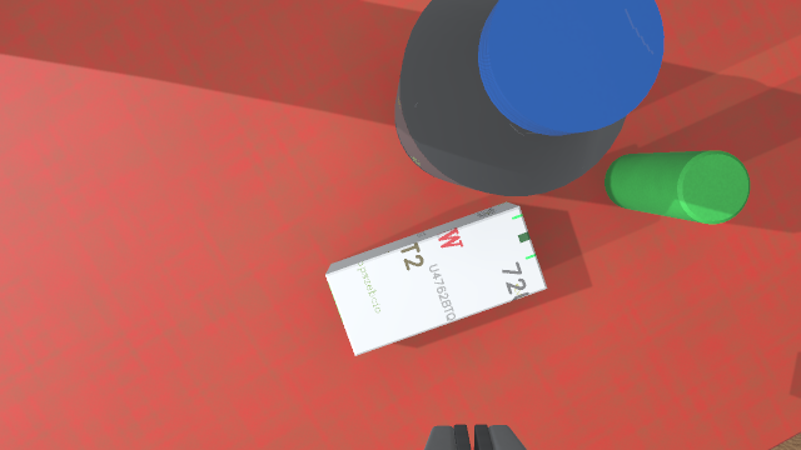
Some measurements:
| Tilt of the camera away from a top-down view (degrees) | 5 |
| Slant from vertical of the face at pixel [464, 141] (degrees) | 25 |
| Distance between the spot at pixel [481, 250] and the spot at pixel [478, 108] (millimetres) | 125 |
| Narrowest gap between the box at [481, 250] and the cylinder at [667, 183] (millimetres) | 41 |
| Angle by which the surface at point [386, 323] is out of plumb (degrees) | 90 |
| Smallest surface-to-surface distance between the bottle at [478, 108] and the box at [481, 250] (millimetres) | 12 |
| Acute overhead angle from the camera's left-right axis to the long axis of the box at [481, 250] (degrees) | 19 |
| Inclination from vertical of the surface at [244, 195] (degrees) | 90 |
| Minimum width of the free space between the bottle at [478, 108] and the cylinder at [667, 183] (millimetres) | 37 |
